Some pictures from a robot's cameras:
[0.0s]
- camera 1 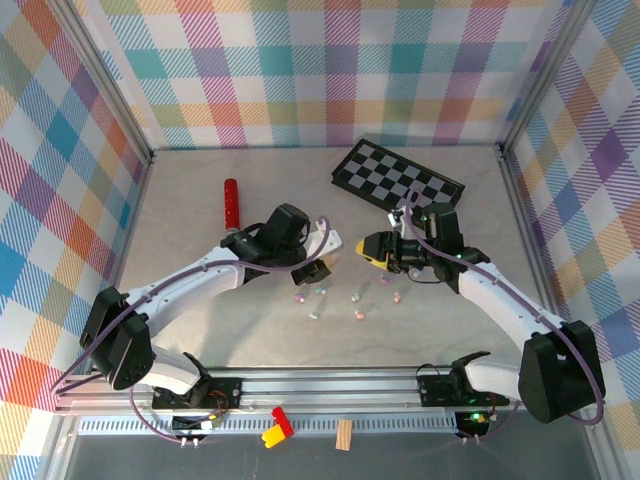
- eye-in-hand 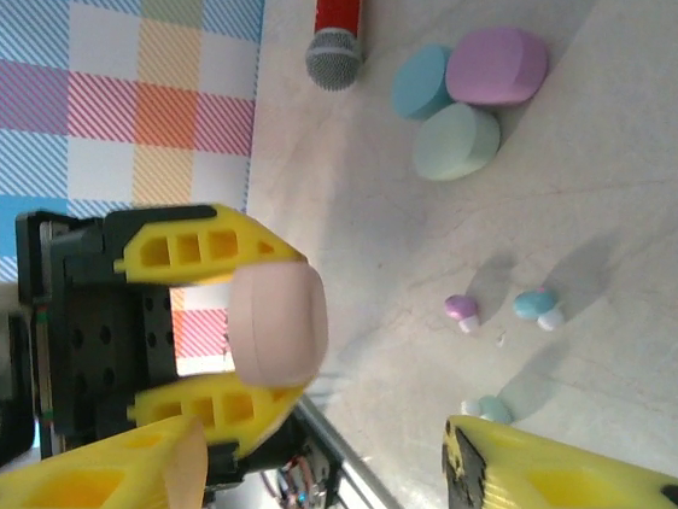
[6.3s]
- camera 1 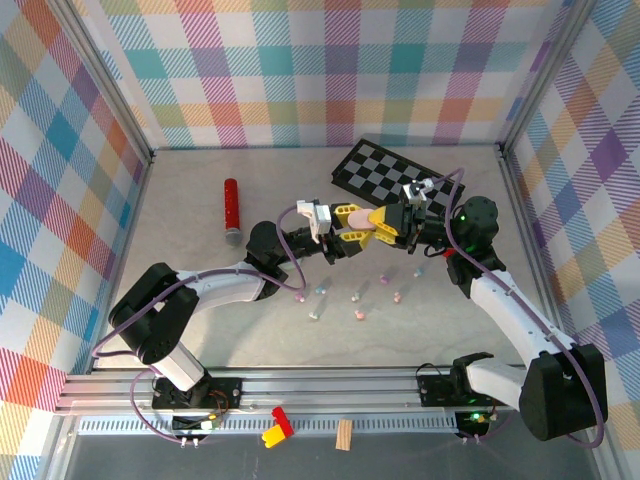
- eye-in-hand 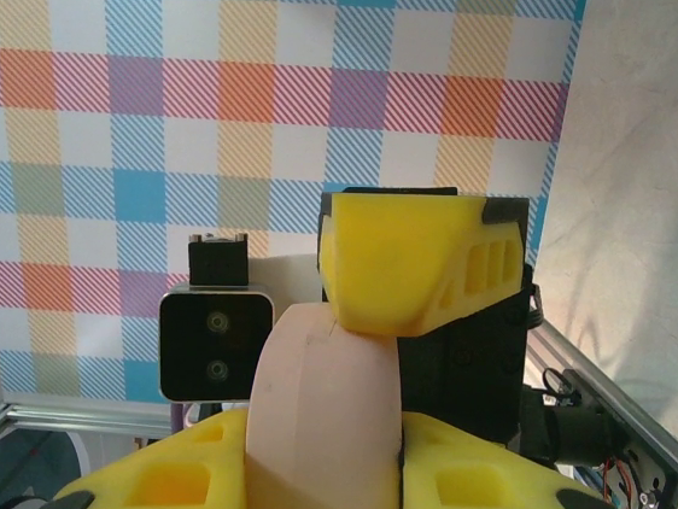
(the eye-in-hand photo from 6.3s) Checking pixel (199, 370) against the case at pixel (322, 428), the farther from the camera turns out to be pixel (199, 370).
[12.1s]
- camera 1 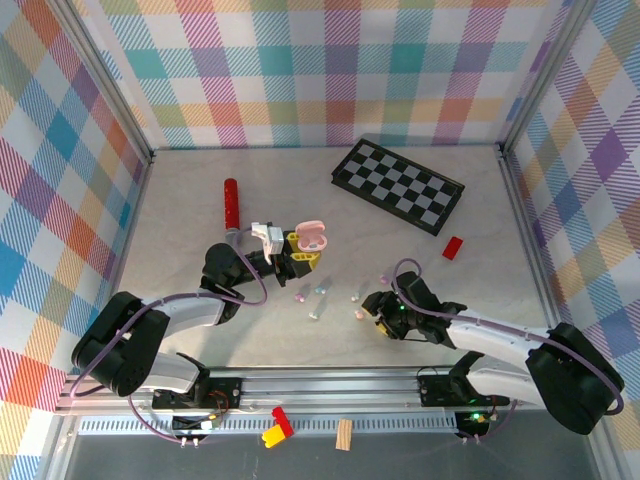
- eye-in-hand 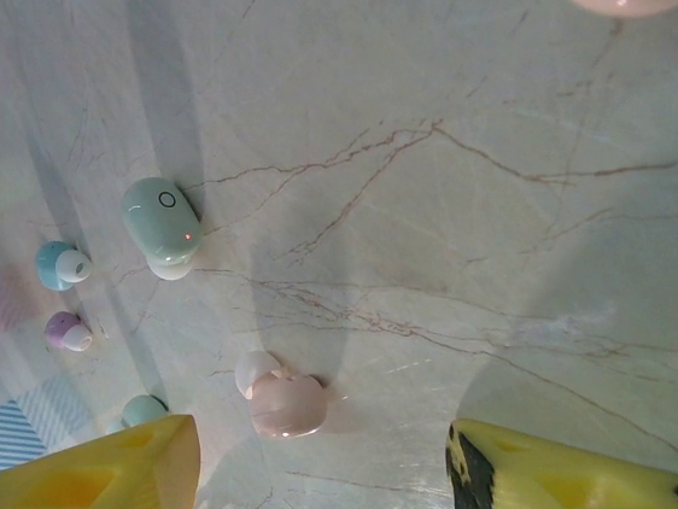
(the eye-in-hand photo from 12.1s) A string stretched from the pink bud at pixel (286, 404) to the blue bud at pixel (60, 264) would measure 11.7 cm.
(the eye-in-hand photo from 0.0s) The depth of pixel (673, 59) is 20.9 cm.
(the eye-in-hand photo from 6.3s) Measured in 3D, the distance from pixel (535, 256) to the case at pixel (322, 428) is 78.3 cm.
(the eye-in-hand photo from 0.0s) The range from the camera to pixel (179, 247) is 16.6 cm.
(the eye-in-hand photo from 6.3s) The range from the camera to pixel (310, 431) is 7.7 cm.
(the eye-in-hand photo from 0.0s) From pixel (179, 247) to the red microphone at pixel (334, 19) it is 31.9 cm.
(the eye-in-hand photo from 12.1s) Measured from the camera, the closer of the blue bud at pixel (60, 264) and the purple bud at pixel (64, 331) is the blue bud.
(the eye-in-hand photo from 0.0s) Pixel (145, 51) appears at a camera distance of 66.4 cm.
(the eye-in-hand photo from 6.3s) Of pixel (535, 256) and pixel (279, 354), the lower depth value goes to pixel (279, 354).
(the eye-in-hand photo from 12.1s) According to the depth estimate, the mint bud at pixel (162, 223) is 10.8 cm from the camera.
